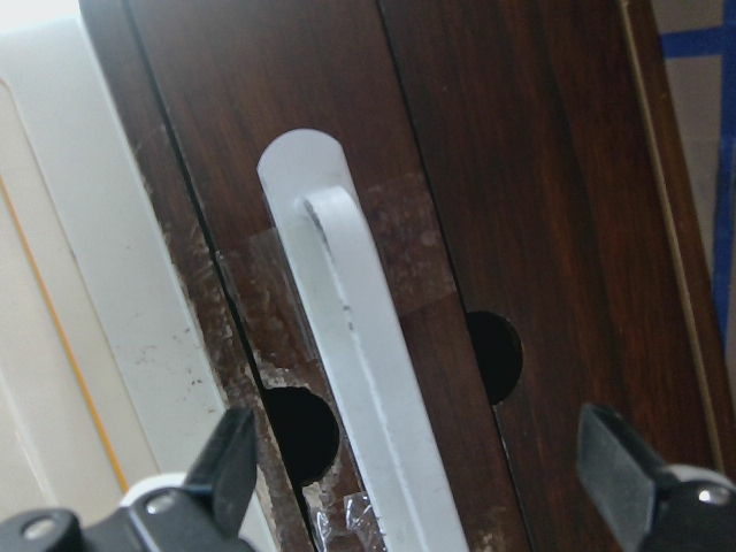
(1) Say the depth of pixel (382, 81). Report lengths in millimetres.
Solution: That's 190 millimetres.
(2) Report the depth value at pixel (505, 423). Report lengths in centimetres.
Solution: About 21.4 centimetres.
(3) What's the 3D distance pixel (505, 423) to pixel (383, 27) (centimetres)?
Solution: I get 15.6 centimetres.
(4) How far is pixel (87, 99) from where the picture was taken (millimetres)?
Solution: The camera is 171 millimetres from pixel (87, 99).
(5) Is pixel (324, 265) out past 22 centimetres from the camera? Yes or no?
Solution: No
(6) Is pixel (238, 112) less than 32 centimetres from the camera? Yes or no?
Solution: Yes
